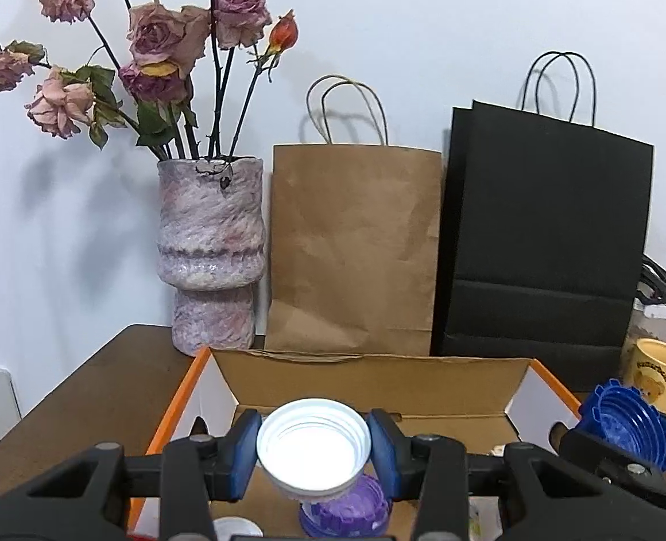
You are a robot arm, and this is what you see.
Check whether the distance from the camera to the surface at (471, 426) is below 20 inches.
Yep.
Check whether the distance from the camera to the surface at (182, 269) is below 10 inches.
Nope.
Check whether the distance from the camera to the surface at (564, 239) is below 33 inches.
Yep.
Check whether the distance from the camera to the surface at (604, 75) is below 30 inches.
Yep.
Check whether the distance from the camera to the surface at (500, 316) is below 9 inches.
Nope.
Check whether the distance from the camera to the surface at (456, 96) is below 30 inches.
Yep.
Next, the distance between the surface at (471, 426) and the surface at (500, 316).
5.2 inches.
Distance, the surface at (564, 239) to the surface at (182, 269)?
16.8 inches.
